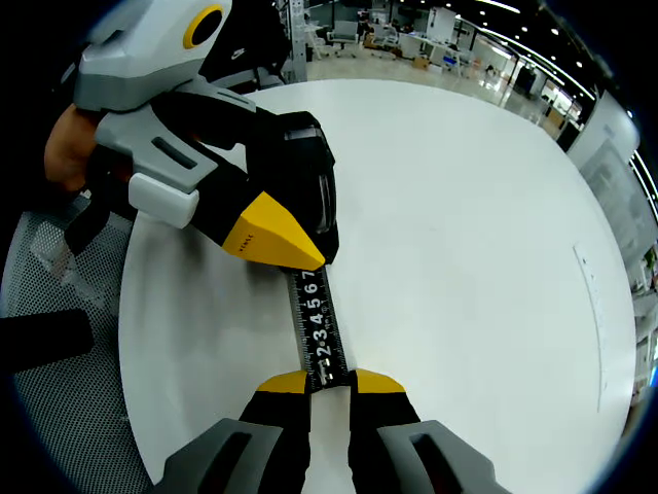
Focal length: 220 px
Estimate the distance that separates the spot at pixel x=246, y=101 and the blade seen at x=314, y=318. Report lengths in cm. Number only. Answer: 17.1
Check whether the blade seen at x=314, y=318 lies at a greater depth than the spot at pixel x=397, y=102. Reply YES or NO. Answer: NO
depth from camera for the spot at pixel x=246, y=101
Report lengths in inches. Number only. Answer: 5.1
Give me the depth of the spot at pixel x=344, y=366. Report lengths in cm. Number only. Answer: 10.9
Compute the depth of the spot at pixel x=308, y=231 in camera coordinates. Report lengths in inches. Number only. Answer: 4.4
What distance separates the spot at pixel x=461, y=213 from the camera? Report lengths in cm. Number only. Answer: 17.9
